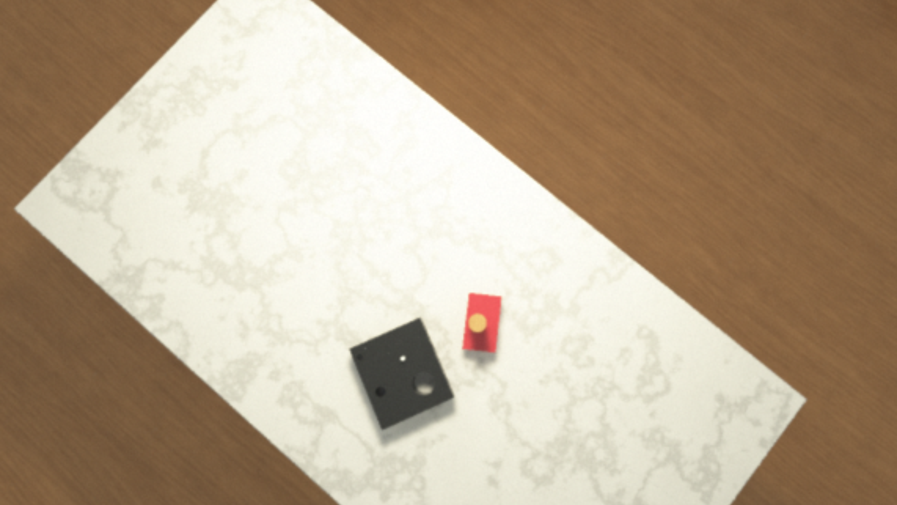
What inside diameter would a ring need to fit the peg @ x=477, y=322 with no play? About 1 in
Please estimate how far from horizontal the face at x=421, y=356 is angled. About 0°
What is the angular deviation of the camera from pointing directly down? About 8°
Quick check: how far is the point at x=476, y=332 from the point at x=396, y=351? About 5 in
